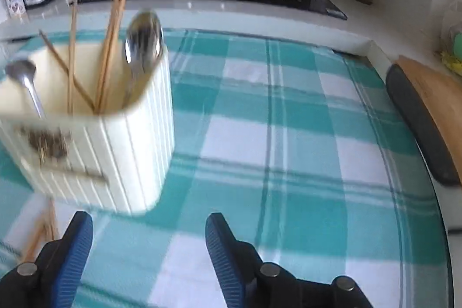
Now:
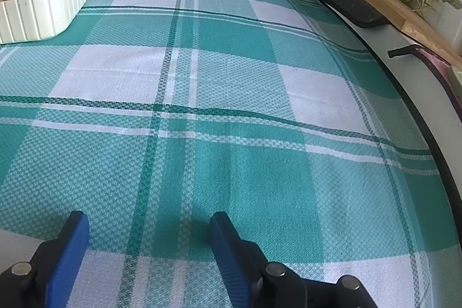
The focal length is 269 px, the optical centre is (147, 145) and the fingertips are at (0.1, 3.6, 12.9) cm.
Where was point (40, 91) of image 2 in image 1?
[139, 294]
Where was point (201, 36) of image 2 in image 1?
[286, 227]
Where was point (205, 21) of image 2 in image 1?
[292, 200]
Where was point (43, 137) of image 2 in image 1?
out of view
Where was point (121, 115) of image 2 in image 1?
out of view
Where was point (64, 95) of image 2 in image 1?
[161, 304]
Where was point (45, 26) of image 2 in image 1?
[136, 204]
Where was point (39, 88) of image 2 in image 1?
[139, 289]
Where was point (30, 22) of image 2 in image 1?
[121, 201]
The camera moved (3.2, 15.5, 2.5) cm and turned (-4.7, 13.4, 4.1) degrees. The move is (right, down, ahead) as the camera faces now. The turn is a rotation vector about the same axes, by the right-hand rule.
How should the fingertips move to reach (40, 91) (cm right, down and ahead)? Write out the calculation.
Same point in image 1: (139, 294)
Lens distortion: too large to triangulate
Depth ≈ 18.7 cm
Right of the camera ≈ -8.0 cm
Down from the camera ≈ -4.0 cm
From the fingertips = (right, down, depth) - fingertips = (-8.0, -4.0, 18.7) - (0.1, 3.6, 12.9) = (-8.1, -7.6, 5.8) cm
Between the fingers? no
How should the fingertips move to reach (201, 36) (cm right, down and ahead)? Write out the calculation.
Same point in image 1: (286, 227)
Lens distortion: too large to triangulate
Depth ≈ 23.8 cm
Right of the camera ≈ 5.2 cm
Down from the camera ≈ -10.5 cm
From the fingertips = (right, down, depth) - fingertips = (5.2, -10.5, 23.8) - (0.1, 3.6, 12.9) = (5.1, -14.1, 10.9) cm
Between the fingers? no
